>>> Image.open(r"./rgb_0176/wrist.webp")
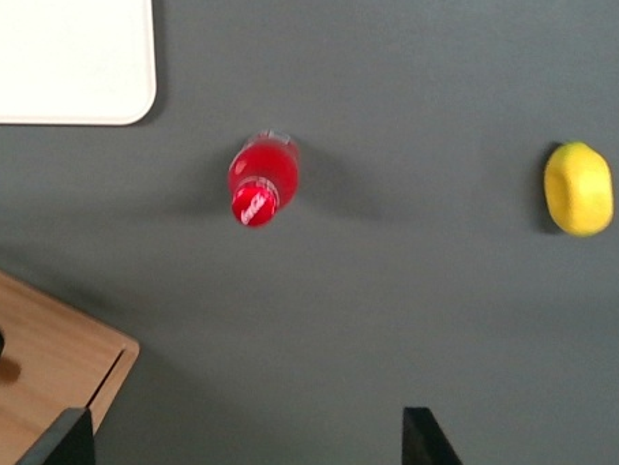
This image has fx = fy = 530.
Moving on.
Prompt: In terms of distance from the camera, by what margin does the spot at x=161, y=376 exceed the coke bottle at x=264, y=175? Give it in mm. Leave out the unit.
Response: 206

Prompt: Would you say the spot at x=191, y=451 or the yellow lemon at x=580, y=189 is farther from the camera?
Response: spot at x=191, y=451

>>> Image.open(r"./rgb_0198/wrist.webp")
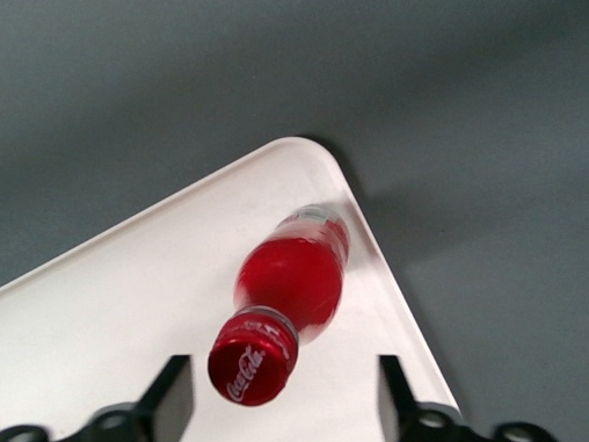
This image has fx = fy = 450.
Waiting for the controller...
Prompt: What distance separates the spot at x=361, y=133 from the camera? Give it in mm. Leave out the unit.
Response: 296

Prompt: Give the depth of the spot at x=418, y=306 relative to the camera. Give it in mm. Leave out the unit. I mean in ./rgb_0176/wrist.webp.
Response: 536

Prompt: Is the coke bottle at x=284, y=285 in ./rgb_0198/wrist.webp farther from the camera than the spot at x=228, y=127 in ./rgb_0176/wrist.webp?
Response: no

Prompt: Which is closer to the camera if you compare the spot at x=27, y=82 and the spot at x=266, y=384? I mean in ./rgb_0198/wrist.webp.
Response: spot at x=266, y=384

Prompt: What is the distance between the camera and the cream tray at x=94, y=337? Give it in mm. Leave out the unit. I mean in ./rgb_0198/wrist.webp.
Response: 345

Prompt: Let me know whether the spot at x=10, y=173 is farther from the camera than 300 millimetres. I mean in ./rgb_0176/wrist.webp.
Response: yes

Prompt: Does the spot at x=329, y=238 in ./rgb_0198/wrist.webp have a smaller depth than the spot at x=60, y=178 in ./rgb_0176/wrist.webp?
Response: yes

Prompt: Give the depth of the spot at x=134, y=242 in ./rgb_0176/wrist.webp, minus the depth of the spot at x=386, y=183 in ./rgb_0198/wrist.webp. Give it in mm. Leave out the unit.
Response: 204

